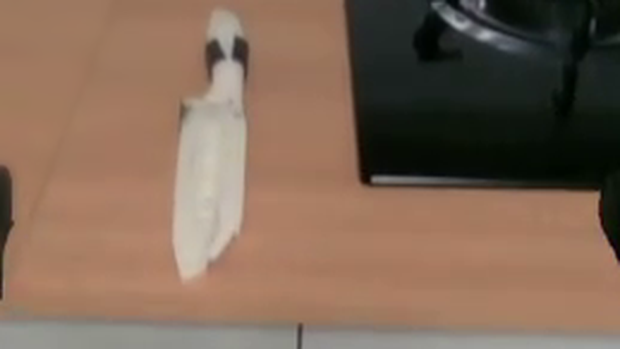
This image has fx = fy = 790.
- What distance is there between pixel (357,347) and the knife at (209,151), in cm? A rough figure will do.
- 15 cm
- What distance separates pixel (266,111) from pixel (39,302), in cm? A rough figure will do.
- 21 cm
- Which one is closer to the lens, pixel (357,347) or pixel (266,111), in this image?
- pixel (357,347)
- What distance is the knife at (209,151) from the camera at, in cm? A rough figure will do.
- 48 cm
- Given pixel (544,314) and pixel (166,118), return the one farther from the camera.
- pixel (166,118)
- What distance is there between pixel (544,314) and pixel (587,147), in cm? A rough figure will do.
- 14 cm
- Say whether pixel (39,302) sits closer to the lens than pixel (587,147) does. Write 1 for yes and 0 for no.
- 1
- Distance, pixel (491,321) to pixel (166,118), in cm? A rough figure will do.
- 25 cm
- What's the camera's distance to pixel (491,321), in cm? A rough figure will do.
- 42 cm
